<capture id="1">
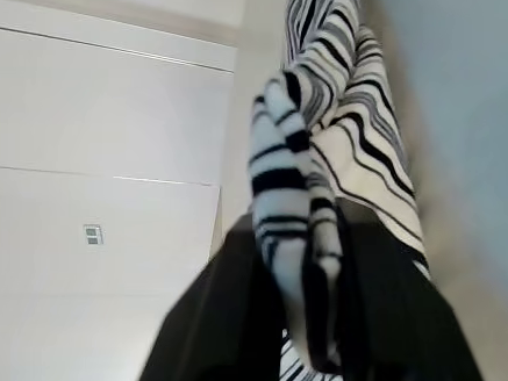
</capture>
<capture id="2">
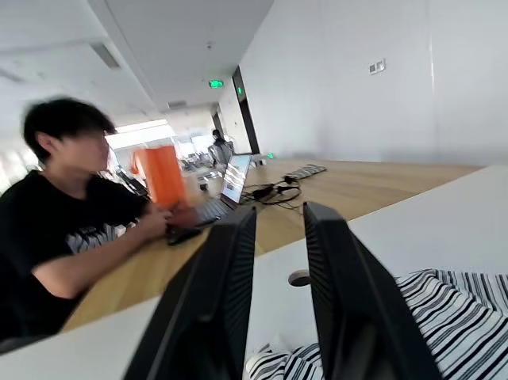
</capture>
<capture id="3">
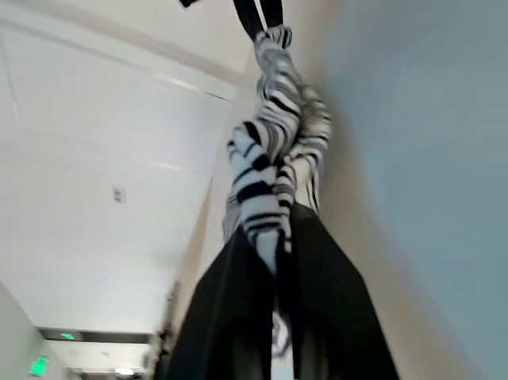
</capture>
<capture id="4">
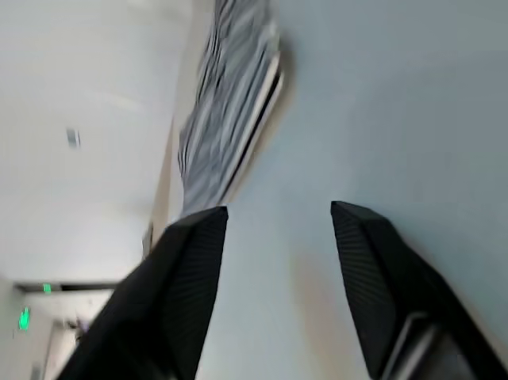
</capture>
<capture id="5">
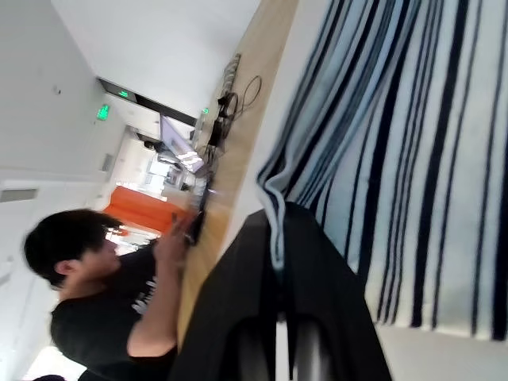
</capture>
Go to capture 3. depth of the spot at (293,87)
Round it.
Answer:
~0.12 metres
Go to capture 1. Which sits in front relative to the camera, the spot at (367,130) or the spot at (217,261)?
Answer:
the spot at (217,261)
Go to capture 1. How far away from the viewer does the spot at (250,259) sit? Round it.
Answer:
~0.07 metres
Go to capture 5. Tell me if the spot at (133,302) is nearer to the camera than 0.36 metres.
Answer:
no
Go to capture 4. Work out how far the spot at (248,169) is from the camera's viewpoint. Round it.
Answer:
~0.21 metres
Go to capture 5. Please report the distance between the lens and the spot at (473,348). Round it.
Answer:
~0.10 metres
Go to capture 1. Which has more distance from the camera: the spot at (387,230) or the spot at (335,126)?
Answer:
the spot at (335,126)
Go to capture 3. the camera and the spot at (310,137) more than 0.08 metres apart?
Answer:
yes
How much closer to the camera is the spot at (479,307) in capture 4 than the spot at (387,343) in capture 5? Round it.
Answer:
0.04 metres
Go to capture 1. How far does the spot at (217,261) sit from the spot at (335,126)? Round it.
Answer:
~0.08 metres
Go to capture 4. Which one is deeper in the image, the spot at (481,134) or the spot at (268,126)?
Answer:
the spot at (268,126)
